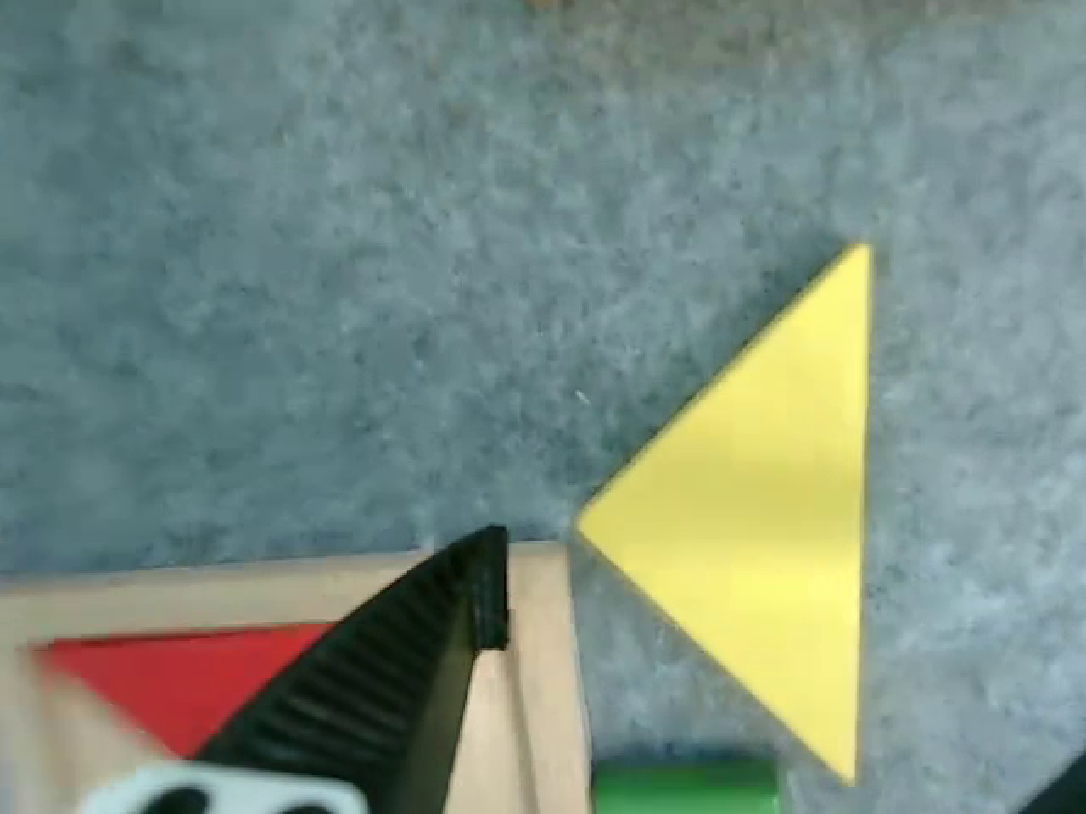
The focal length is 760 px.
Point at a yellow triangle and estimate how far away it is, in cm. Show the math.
Location: (764, 492)
Edges: (586, 506), (864, 514)
Size in the image = √((864 − 586)² + (514 − 506)²) = 278 px
Physical size ≈ 5.1 cm
Distance from the camera = focal length × physical size ÷ size in the image = 760 × 5.1 ÷ 278 = 13.9 cm
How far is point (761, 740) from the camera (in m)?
0.154
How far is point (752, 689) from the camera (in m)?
0.148
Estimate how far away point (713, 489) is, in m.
0.142
